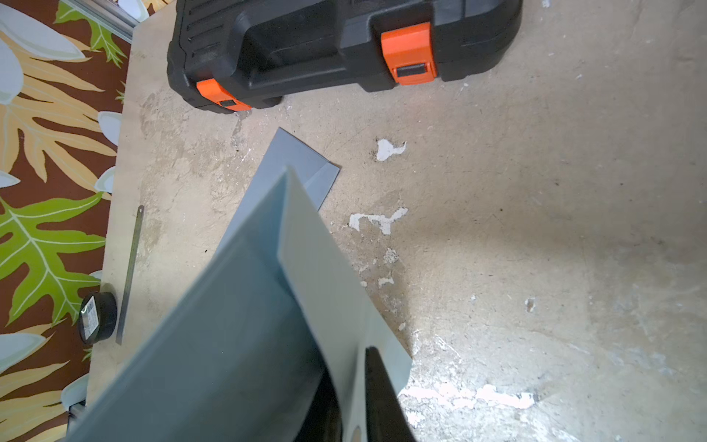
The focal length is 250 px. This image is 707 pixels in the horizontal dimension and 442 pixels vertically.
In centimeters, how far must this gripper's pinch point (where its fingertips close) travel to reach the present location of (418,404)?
16.0

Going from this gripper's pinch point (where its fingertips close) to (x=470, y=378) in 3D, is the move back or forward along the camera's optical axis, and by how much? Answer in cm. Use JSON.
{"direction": "forward", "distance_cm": 10.1}

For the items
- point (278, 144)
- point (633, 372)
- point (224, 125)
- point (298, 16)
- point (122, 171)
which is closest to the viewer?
point (633, 372)

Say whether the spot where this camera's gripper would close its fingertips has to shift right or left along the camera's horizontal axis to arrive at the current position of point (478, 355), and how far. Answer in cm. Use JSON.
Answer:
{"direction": "right", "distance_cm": 9.9}

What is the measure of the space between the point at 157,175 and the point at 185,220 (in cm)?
11.7

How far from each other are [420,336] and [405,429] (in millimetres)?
168

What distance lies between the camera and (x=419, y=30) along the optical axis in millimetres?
175

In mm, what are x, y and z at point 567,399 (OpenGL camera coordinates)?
(148, -115, -170)

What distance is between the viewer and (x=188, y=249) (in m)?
0.36

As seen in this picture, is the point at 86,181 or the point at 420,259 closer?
the point at 420,259

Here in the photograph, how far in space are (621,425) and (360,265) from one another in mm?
203

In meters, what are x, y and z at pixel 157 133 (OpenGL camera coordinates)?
(-0.343, 0.142, -0.436)

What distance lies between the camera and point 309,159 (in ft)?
0.93

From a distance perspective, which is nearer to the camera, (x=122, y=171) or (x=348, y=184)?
(x=348, y=184)

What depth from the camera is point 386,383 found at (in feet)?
0.24

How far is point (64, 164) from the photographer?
46.5cm

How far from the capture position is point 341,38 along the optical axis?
0.19 metres

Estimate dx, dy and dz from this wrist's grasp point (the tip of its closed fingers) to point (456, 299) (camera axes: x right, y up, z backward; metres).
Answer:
(0.086, -0.010, -0.110)

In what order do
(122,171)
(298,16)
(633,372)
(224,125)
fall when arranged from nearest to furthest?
(633,372), (298,16), (224,125), (122,171)

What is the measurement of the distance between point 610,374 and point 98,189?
30.91 inches

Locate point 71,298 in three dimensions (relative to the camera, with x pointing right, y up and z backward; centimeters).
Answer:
(-53.0, -13.9, -46.9)

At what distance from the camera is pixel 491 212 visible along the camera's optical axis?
20.1 cm

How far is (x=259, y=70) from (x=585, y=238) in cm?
32.4

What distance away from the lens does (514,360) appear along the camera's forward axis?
0.606ft

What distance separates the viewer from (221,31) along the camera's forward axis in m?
0.25

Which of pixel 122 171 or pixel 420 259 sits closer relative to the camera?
pixel 420 259

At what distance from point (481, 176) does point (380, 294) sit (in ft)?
0.43
